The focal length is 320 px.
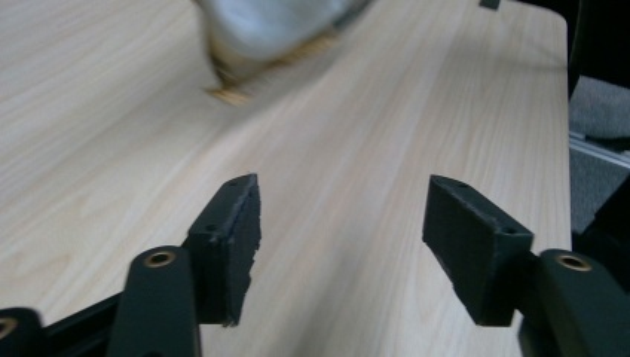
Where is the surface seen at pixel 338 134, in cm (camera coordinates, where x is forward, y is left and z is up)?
(22.4, -1.6, 3.1)

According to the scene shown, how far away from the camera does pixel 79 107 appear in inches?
8.77

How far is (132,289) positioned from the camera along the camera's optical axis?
0.059m

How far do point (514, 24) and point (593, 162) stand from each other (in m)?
1.140

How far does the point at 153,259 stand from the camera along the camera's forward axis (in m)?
0.068

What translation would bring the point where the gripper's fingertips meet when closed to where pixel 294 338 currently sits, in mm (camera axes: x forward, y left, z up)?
(33, 19, -65)

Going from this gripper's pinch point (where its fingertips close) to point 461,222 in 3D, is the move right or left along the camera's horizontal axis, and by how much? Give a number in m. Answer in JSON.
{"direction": "right", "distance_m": 0.029}

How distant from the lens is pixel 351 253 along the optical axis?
0.566ft

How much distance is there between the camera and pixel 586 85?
4.711ft

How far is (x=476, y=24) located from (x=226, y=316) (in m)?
0.373

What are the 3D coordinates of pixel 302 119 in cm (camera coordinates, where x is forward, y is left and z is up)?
(23.1, 0.9, 4.2)

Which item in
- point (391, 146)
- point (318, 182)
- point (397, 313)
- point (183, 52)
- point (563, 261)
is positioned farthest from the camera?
point (183, 52)

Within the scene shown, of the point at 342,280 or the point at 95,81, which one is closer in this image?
the point at 342,280

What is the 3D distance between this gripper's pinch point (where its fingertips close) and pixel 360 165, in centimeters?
9.9

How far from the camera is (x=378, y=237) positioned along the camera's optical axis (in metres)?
0.180

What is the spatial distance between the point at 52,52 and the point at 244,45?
7.38 inches

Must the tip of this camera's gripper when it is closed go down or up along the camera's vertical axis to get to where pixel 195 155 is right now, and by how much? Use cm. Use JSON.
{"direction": "up", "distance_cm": 2.2}

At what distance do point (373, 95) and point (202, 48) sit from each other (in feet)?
0.495

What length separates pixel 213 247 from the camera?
0.225ft

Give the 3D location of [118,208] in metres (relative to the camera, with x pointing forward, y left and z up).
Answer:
(0.179, 0.110, -0.017)

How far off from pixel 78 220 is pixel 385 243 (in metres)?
0.168

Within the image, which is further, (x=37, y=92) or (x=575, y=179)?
(x=575, y=179)

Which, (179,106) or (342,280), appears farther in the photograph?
(179,106)

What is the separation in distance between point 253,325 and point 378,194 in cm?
10.1

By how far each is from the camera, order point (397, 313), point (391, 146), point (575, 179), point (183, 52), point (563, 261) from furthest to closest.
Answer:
point (575, 179), point (183, 52), point (391, 146), point (397, 313), point (563, 261)

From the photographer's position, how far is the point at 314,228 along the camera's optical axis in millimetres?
180

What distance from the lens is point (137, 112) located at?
22.4 cm
